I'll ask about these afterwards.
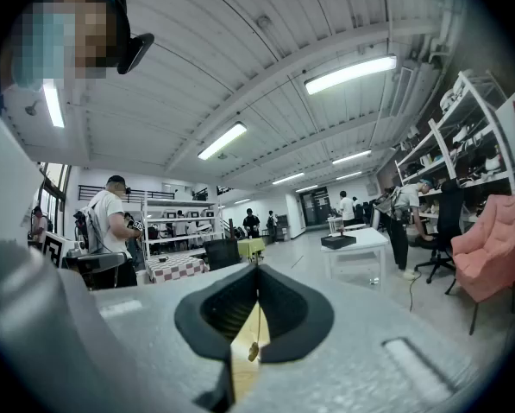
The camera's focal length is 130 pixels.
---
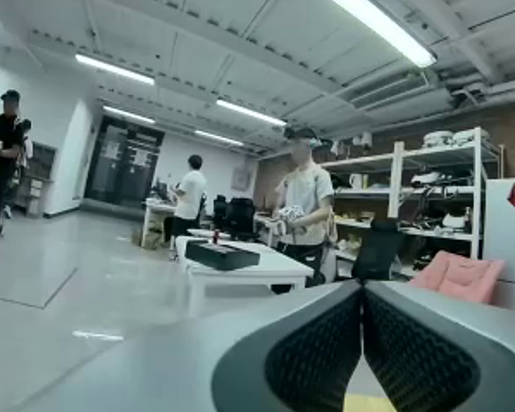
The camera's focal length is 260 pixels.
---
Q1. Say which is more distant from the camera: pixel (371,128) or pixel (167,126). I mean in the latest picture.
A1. pixel (167,126)

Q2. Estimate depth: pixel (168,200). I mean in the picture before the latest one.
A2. 8.8 feet

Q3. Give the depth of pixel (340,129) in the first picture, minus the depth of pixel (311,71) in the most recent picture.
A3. -2.7 feet

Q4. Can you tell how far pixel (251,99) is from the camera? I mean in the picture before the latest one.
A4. 5.7 feet

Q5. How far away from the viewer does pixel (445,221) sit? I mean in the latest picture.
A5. 7.1 feet

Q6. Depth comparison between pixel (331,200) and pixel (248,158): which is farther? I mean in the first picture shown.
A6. pixel (331,200)

